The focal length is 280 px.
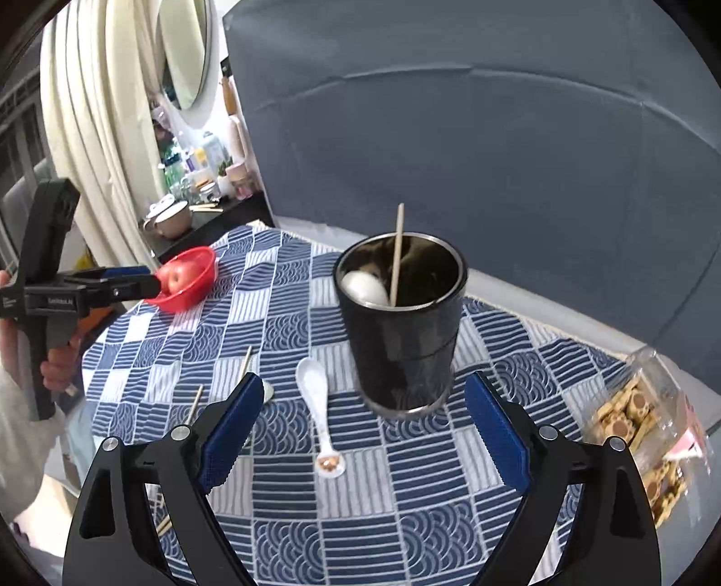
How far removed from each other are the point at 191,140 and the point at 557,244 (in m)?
1.147

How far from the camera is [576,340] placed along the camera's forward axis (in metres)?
0.299

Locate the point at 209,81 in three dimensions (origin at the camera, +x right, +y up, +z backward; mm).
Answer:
(-447, 633, -561)

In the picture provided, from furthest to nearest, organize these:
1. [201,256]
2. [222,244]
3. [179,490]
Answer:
[222,244] > [201,256] > [179,490]

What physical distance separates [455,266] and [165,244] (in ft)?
2.350

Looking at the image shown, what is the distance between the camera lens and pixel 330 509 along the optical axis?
0.210 meters

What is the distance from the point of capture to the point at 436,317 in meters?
0.185

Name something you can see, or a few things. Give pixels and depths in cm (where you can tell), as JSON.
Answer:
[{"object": "grey backdrop", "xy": [498, 158], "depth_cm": 29.2}, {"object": "blue patterned tablecloth", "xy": [289, 325], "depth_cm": 40.3}, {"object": "wooden chopstick", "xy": [397, 257], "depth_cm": 24.8}, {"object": "clear snack bag", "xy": [634, 421]}, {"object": "black steel-rimmed cup", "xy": [402, 325], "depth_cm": 18.5}, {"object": "white spoon", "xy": [364, 289], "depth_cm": 23.6}]

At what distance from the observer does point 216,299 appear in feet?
1.591

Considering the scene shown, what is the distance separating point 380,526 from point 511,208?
39.9 centimetres

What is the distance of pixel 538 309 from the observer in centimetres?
35.8

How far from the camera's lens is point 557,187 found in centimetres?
25.8

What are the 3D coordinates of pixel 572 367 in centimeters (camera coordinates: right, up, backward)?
(27.0, -9.3, -27.0)

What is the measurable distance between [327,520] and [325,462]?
0.064 metres

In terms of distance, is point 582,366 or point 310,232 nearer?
point 582,366

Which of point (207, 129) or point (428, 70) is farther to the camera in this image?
point (207, 129)

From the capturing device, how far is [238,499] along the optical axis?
21.8cm

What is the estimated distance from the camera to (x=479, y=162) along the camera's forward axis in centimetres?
31.3
